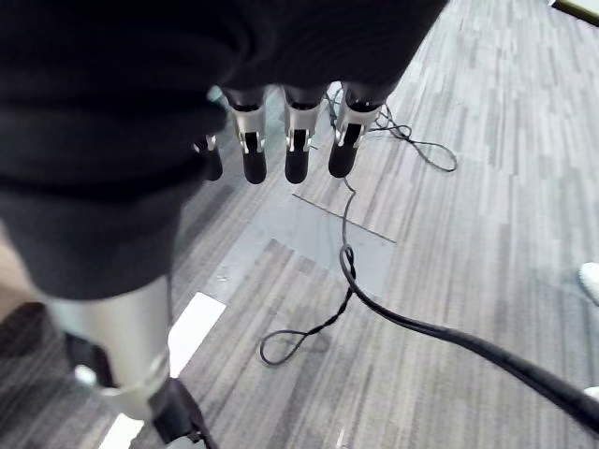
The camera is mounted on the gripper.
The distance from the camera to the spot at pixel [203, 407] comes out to 511 mm.
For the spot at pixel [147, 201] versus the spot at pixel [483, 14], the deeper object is the spot at pixel [483, 14].
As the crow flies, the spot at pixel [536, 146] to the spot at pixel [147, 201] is 1235 mm.
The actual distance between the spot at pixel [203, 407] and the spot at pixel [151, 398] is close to 507 mm.
